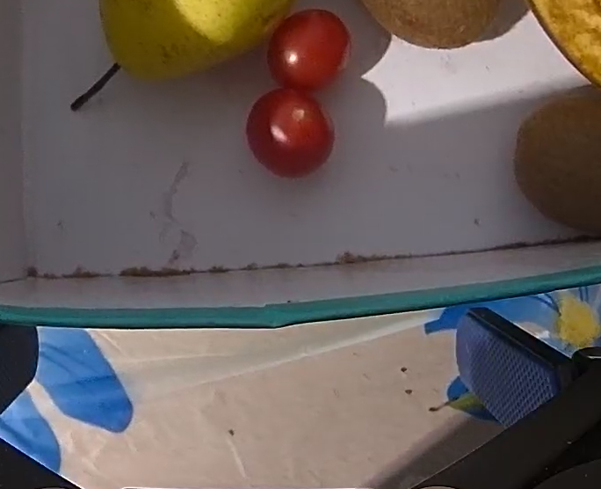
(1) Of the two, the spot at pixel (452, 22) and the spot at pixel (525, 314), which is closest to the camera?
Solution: the spot at pixel (452, 22)
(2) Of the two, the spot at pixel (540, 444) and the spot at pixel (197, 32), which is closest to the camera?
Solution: the spot at pixel (540, 444)
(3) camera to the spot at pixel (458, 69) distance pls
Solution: around 216 mm
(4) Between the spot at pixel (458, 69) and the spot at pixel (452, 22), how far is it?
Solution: around 32 mm
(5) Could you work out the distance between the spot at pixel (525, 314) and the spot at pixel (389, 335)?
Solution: around 49 mm
